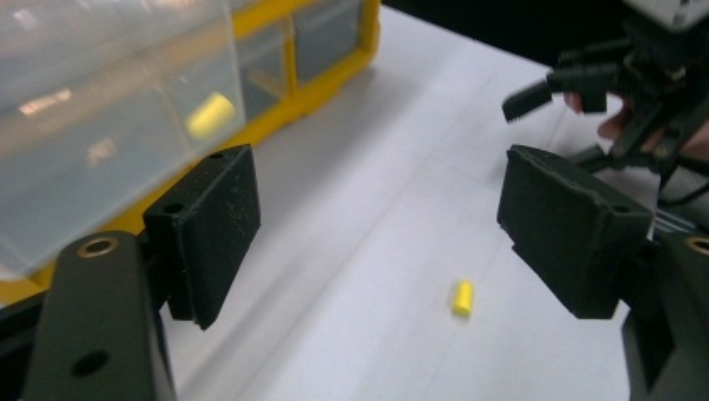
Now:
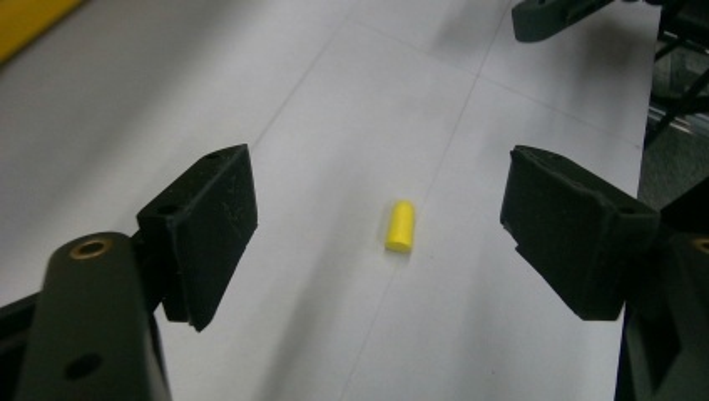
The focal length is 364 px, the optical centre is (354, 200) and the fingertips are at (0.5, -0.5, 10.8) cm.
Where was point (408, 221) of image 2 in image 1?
[469, 293]
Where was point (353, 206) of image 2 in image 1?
[430, 280]
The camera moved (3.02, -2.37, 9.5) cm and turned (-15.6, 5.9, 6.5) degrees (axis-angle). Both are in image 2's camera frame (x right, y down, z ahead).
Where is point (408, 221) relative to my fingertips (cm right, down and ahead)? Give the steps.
In image 1: (469, 293)
Lens distortion: small
Corrected for the turn = (469, 293) rotated by (15.6, -5.9, -6.5) degrees = (430, 180)
Parallax in y = 180 - 221 = -41 px
Pixels from centre = 180 - 200 = -20 px
Depth = (focal length · move down - pixels from centre · move ahead) / parallax = (364 · (-2.37) - (-20) · 9.5) / (-41) = (-862.68 - (-190)) / (-41) = -672.68 / (-41) = 16.4 cm
Right of the camera = (x - centre x) · depth / focal length = (408 - 354) · 16.4 / 364 = 2.4 cm
Down from the camera = (y - centre y) · depth / focal length = (221 - 200) · 16.4 / 364 = 0.9 cm
From the fingertips = (right, down, depth) - fingertips = (2.4, 0.9, 16.4) - (0.5, -0.5, 10.8) = (1.9, 1.4, 5.6) cm
Between the fingers? no
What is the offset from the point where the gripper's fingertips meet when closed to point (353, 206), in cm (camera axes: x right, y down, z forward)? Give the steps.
In image 1: (430, 280)
Lens distortion: small
Corrected for the turn = (430, 280) rotated by (15.6, -5.9, -6.5) degrees = (393, 173)
Parallax in x = 393 - 353 = 40 px
Pixels from centre = 393 - 354 = 39 px
Depth = (focal length · move right - pixels from centre · move ahead) / parallax = (364 · 3.02 - 39 · 9.5) / 40 = (1099.28 - 370.5) / 40 = 728.78 / 40 = 18.2 cm
Right of the camera = (x - centre x) · depth / focal length = (353 - 354) · 18.2 / 364 = 0.0 cm
Down from the camera = (y - centre y) · depth / focal length = (206 - 200) · 18.2 / 364 = 0.3 cm
From the fingertips = (right, down, depth) - fingertips = (0.0, 0.3, 18.2) - (0.5, -0.5, 10.8) = (-0.5, 0.8, 7.4) cm
Between the fingers? no
